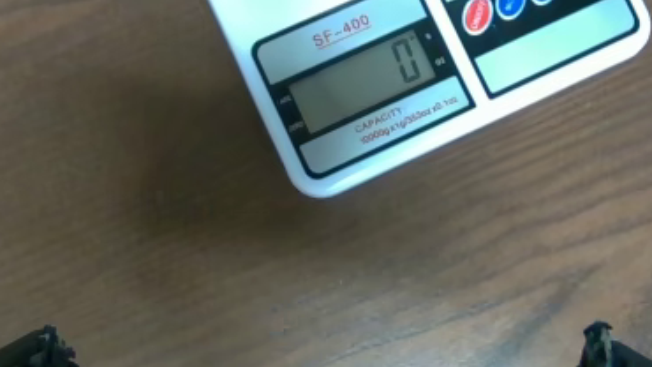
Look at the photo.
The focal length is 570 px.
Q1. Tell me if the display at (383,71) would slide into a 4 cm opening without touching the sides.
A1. yep

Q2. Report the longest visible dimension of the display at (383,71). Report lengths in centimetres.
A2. approximately 5.1 cm

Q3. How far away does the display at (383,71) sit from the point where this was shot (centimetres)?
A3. approximately 21.2 cm

